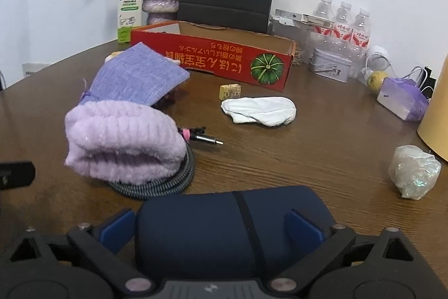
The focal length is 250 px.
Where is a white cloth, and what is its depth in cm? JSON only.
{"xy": [269, 111], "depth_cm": 32.1}
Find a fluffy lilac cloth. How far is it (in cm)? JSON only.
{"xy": [129, 142], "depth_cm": 16.5}
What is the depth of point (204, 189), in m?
0.211
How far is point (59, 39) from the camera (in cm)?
87.2
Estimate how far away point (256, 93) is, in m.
0.401
